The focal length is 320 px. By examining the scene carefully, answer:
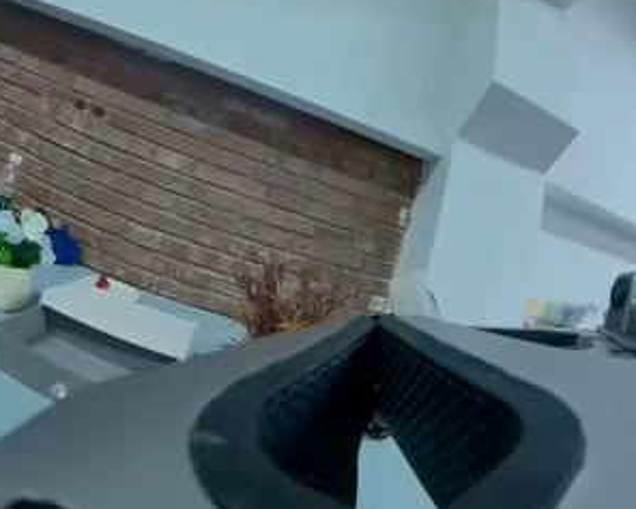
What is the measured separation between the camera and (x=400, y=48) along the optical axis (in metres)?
0.892

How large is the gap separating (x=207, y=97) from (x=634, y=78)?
2277 mm

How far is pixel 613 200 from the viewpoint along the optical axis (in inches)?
44.23

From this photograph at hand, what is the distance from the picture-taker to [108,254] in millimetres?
912

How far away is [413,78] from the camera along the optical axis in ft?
2.995

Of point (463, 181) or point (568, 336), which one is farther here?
point (463, 181)

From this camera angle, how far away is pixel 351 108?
34.63 inches

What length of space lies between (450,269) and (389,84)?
60.5 cm

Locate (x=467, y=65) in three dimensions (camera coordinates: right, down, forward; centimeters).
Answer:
(49.0, -60.8, 86.6)

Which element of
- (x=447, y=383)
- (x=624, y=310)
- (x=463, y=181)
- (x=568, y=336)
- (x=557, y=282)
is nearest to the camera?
(x=447, y=383)

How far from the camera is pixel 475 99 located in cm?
80.3

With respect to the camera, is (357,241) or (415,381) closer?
(415,381)

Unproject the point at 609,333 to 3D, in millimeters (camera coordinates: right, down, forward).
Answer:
(148, 52, 136)

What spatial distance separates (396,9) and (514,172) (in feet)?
2.335

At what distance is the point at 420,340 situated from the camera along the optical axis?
97mm

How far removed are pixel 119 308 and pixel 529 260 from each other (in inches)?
44.55

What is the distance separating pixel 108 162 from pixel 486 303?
122.5cm

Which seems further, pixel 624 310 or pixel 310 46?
pixel 310 46

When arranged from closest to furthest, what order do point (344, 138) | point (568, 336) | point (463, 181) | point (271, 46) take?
point (568, 336) → point (271, 46) → point (463, 181) → point (344, 138)

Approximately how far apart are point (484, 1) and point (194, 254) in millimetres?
1303

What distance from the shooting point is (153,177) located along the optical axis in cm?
91.6

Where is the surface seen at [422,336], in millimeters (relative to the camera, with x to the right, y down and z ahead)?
(31, 26, 100)

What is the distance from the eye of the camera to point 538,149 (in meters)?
0.894
